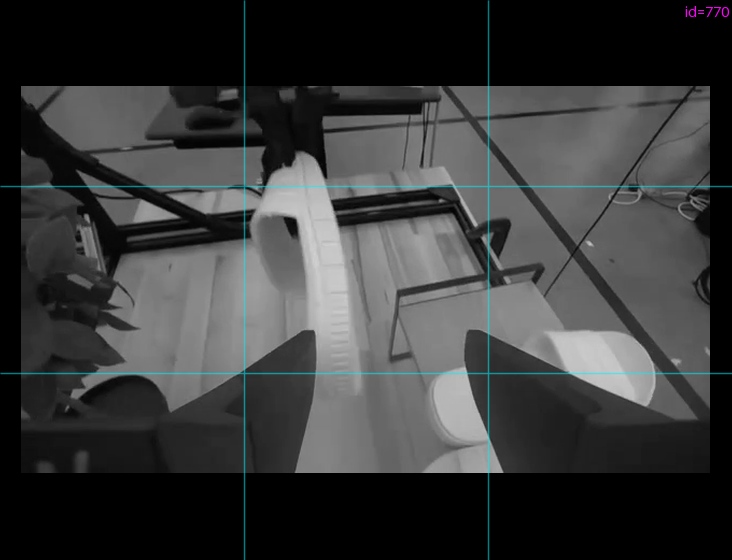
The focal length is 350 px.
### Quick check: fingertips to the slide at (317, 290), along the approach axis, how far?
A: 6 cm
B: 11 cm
B

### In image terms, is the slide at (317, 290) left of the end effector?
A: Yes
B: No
A

